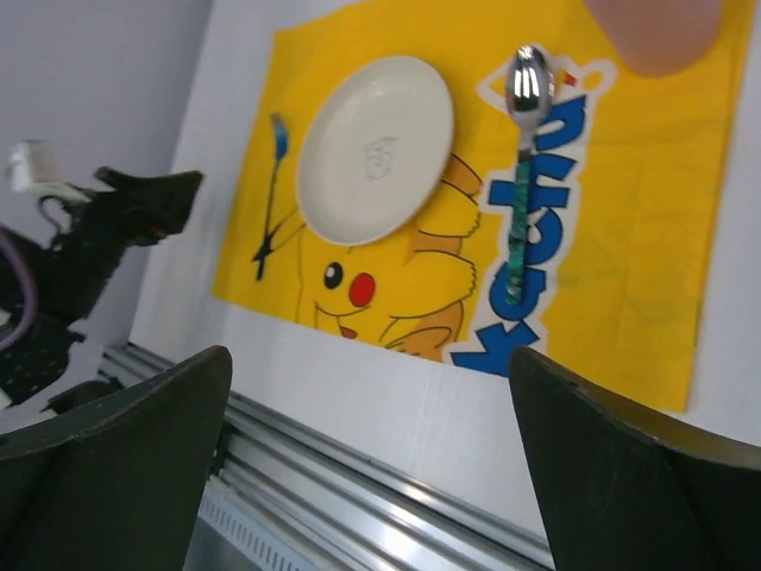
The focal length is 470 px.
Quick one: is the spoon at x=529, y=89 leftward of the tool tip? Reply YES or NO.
NO
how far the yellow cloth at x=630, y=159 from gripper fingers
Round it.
roughly 28 cm
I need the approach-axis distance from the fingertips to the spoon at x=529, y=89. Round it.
roughly 28 cm
